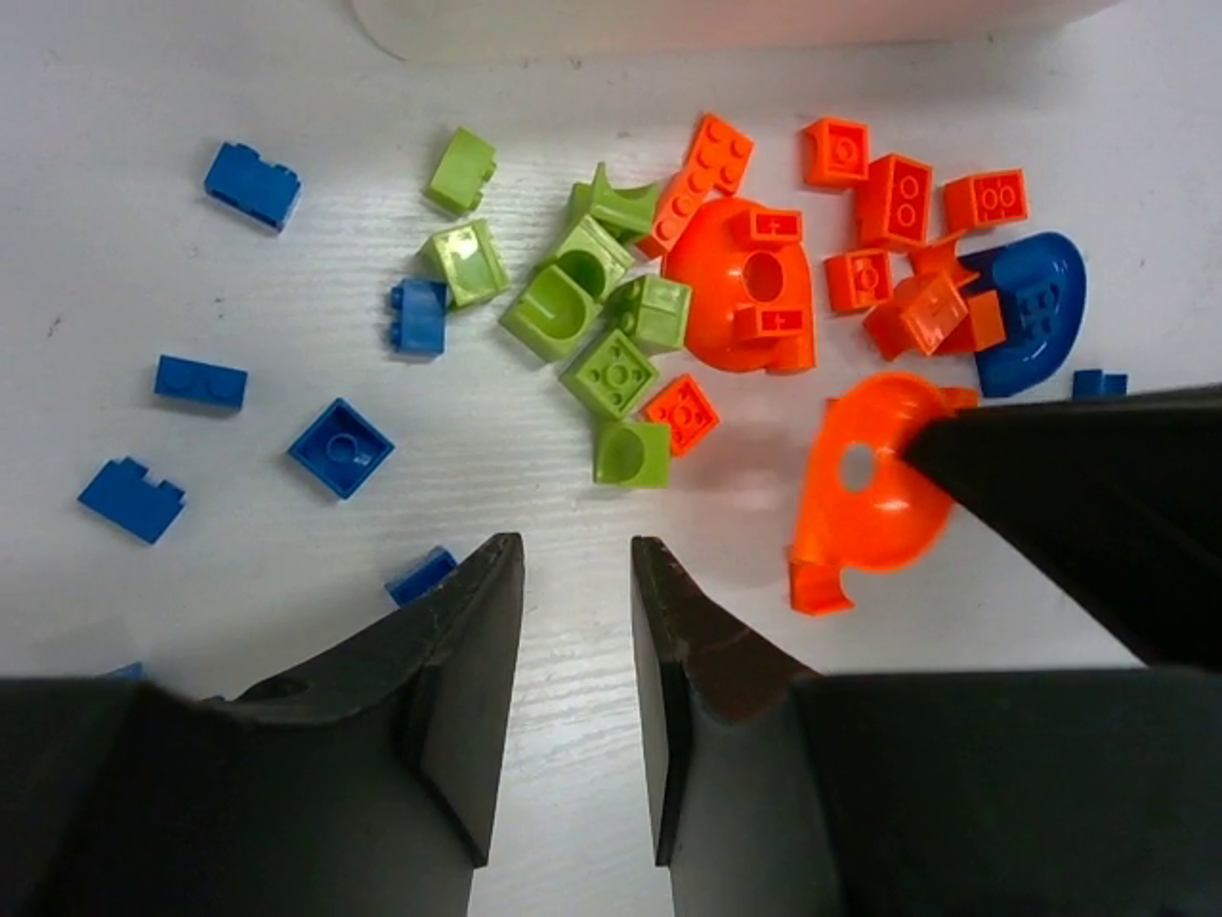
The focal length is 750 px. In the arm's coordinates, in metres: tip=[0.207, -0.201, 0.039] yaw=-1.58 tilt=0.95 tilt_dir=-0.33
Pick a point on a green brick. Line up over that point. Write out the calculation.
Green brick: at (613, 373)
Where the gripper would land: (529, 534)
Error right in the picture ≈ 0.018 m
Error up in the picture ≈ 0.039 m
Picture right, in the arm's axes = (cos(yaw), sin(yaw)) = (cos(-1.58), sin(-1.58)) = (-0.009, -1.000)
Picture up, in the arm's axes = (-sin(yaw), cos(yaw)) = (1.000, -0.009)
Move = error right × picture right + error up × picture up = 0.018 × (-0.009, -1.000) + 0.039 × (1.000, -0.009) = (0.039, -0.018) m
Target = tip + move = (0.207, -0.201) + (0.039, -0.018) = (0.246, -0.219) m
Distance to move = √(0.039² + (-0.018)²) = 0.043 m
Lined up before moving (within 0.02 m)? 0.043 ≥ 0.02, so no
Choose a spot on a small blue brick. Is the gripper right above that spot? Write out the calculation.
Small blue brick: at (260, 190)
Where the gripper would land: (529, 534)
Error right in the picture ≈ -0.060 m
Error up in the picture ≈ 0.073 m
Picture right, in the arm's axes = (cos(yaw), sin(yaw)) = (cos(-1.58), sin(-1.58)) = (-0.009, -1.000)
Picture up, in the arm's axes = (-sin(yaw), cos(yaw)) = (1.000, -0.009)
Move = error right × picture right + error up × picture up = -0.060 × (-0.009, -1.000) + 0.073 × (1.000, -0.009) = (0.074, 0.059) m
Target = tip + move = (0.207, -0.201) + (0.074, 0.059) = (0.281, -0.142) m
Distance to move = √(0.074² + 0.059²) = 0.095 m
Lined up (within 0.02 m)? 0.095 ≥ 0.02, so no
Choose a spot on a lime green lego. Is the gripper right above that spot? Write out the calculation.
Lime green lego: at (468, 161)
Where the gripper would land: (529, 534)
Error right in the picture ≈ -0.018 m
Error up in the picture ≈ 0.085 m
Picture right, in the arm's axes = (cos(yaw), sin(yaw)) = (cos(-1.58), sin(-1.58)) = (-0.009, -1.000)
Picture up, in the arm's axes = (-sin(yaw), cos(yaw)) = (1.000, -0.009)
Move = error right × picture right + error up × picture up = -0.018 × (-0.009, -1.000) + 0.085 × (1.000, -0.009) = (0.085, 0.017) m
Target = tip + move = (0.207, -0.201) + (0.085, 0.017) = (0.292, -0.184) m
Distance to move = √(0.085² + 0.017²) = 0.087 m
Lined up (within 0.02 m)? 0.087 ≥ 0.02, so no
